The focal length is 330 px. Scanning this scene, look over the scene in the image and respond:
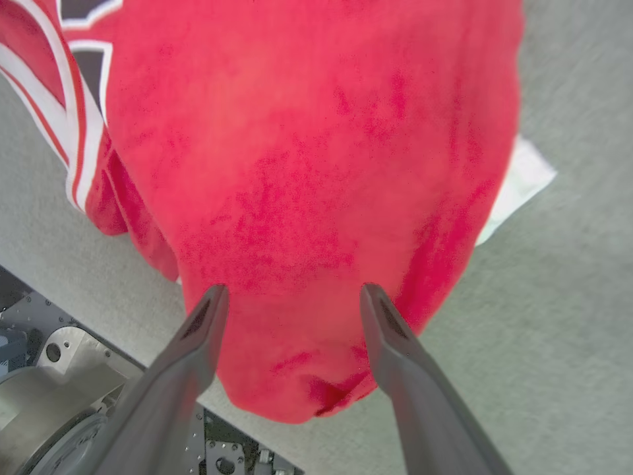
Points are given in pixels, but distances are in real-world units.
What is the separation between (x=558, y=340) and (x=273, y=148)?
14.2cm

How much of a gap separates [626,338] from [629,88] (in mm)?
97

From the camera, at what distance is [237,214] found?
13.2cm

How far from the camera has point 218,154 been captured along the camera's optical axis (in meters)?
0.129

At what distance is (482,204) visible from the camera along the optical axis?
5.06 inches

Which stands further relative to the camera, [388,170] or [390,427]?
[390,427]

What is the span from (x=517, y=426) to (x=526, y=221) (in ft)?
0.310

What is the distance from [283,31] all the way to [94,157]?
100mm

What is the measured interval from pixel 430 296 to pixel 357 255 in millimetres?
35

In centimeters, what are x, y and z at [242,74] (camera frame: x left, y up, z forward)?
(2.9, 6.5, 12.6)

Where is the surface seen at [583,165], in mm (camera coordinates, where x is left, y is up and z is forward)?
(-101, 27, 130)

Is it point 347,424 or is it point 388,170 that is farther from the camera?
point 347,424

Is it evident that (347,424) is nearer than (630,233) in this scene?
No

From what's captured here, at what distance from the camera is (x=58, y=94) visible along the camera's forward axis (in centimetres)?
14.1

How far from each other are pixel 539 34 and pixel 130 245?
200mm

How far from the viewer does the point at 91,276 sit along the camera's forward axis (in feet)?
0.548

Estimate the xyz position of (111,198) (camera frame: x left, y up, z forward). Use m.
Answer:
(0.097, 0.019, 0.145)

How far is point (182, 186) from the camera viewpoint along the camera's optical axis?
130mm

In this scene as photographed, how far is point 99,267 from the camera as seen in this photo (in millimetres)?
165

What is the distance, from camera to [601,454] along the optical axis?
0.502 feet

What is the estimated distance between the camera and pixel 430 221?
131mm
